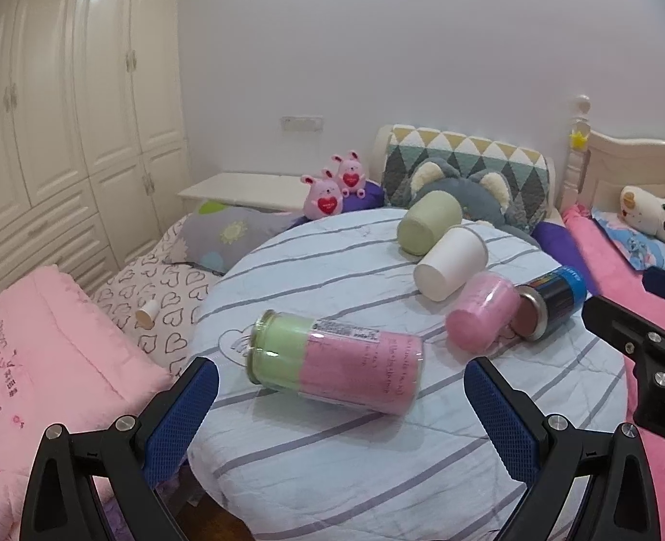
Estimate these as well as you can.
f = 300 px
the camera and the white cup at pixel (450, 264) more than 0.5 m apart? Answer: no
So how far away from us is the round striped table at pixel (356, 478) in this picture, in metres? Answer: Depth: 0.182 m.
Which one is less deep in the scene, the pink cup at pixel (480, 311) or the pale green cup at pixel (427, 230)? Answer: The pink cup, it seems.
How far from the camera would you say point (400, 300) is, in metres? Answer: 0.357 m from the camera.
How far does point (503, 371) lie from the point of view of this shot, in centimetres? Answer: Somewhere near 25.6 cm.
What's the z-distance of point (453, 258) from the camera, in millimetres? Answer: It's roughly 337 mm from the lens.
